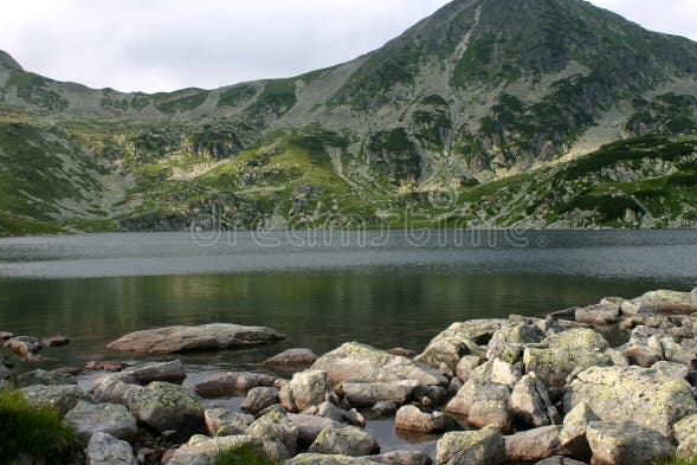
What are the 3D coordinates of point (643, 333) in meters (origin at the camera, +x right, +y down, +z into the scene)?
(18.15, 6.21, 33.63)

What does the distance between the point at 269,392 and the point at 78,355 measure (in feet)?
59.0

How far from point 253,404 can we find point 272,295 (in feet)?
134

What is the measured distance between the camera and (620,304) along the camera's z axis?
46.3 m

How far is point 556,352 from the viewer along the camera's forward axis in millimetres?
24627

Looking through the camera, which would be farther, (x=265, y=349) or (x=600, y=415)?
(x=265, y=349)

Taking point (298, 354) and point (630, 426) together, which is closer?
point (630, 426)

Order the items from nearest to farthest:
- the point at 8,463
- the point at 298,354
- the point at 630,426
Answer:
the point at 8,463 → the point at 630,426 → the point at 298,354

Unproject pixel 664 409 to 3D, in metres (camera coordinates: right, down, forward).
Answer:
(9.78, 5.50, 16.96)

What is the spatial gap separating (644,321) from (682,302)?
10.3m

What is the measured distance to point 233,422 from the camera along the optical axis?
58.9ft

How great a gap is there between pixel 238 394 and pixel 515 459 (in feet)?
44.9

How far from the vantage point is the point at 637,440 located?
15134 millimetres

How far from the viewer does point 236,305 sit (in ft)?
182

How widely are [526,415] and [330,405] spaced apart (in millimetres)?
7068

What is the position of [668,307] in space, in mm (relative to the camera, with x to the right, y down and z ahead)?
(27652, 6480, 47104)

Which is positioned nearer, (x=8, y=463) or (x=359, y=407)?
(x=8, y=463)

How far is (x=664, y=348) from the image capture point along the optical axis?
27521mm

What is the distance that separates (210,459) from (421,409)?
11.7 m

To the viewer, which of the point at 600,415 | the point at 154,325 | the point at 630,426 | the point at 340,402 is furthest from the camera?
the point at 154,325

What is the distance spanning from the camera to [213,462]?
12.1 metres

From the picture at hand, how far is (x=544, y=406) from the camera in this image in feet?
66.1

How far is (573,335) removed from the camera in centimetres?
2815
